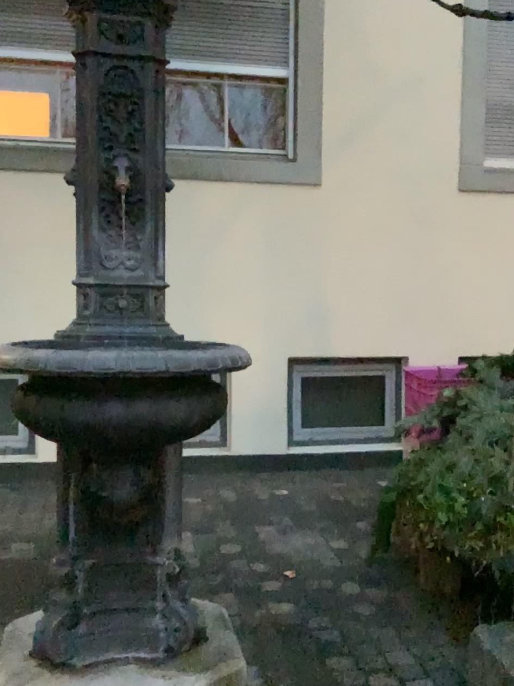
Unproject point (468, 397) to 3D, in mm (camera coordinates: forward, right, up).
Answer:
(3255, 799, -206)

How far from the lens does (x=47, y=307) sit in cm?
491

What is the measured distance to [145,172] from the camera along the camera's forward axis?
253 cm

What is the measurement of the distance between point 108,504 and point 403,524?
1.33 meters

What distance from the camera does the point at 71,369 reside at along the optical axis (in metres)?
2.04

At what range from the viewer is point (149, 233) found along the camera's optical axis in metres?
2.58

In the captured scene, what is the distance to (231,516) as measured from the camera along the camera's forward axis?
13.7 feet

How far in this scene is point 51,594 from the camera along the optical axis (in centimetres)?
256

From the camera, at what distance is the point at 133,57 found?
255 centimetres

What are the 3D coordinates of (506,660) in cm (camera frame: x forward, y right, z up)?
(233, 68, -86)

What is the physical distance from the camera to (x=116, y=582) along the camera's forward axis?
2.58 meters

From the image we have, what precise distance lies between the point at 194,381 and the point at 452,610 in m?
1.54

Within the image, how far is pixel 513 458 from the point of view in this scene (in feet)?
9.01

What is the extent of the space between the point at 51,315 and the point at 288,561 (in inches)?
83.5

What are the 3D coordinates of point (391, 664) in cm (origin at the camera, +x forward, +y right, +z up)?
(271, 42, -101)
